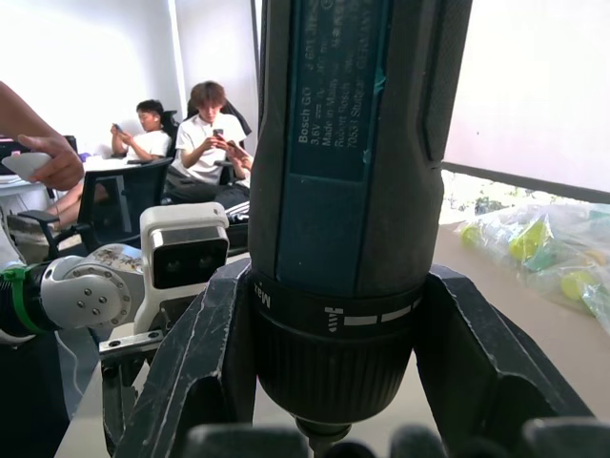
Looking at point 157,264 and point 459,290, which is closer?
point 459,290

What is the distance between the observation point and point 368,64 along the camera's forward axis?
0.06 meters

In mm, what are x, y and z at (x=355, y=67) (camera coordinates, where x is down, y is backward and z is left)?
(-25, -59, -8)

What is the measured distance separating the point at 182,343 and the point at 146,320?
0.19m

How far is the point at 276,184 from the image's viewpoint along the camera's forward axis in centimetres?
6.7

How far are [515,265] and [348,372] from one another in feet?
1.75

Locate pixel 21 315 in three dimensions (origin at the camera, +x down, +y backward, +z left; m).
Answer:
(0.069, -0.290, 0.222)

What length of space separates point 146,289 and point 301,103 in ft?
0.63

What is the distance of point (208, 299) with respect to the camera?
7.3 centimetres

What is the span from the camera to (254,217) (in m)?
0.07

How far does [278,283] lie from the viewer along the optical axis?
7.2 cm

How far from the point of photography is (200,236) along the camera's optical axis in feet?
0.68

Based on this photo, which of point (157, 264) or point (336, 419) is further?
point (157, 264)

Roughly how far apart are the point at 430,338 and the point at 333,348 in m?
0.02

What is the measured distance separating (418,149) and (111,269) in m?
0.28

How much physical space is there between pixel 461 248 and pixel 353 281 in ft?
1.99

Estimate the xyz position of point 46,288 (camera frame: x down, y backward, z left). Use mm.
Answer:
(46, -281, 196)

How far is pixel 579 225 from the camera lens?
1.678 feet

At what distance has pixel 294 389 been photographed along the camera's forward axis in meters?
0.08

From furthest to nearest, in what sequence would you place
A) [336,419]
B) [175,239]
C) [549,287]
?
[549,287], [175,239], [336,419]

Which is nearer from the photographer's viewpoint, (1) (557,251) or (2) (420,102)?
(2) (420,102)

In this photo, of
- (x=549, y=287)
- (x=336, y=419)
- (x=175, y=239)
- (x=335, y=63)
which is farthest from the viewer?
(x=549, y=287)

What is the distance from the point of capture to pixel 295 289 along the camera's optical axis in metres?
0.07
